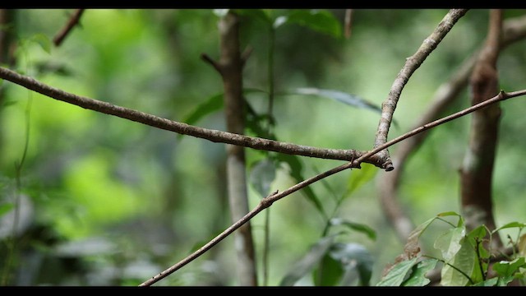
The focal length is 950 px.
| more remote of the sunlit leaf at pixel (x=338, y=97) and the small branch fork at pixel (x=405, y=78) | The sunlit leaf |
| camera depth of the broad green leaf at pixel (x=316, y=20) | 185 centimeters |
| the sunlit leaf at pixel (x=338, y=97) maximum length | 18 centimeters |
